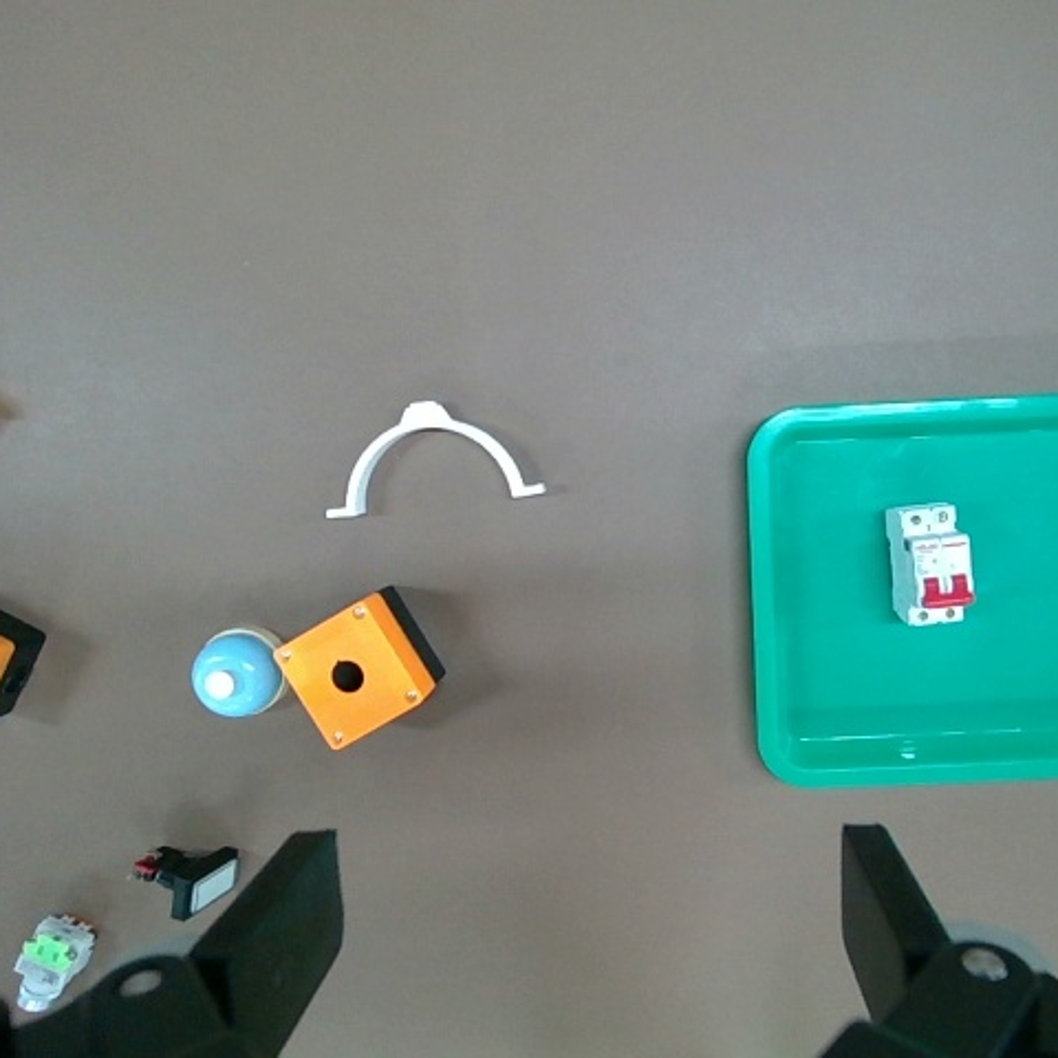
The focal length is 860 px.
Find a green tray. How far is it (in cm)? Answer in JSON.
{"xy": [818, 662], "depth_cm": 60.9}
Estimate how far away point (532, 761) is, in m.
0.625
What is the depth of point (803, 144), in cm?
56.7
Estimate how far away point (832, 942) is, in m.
0.635
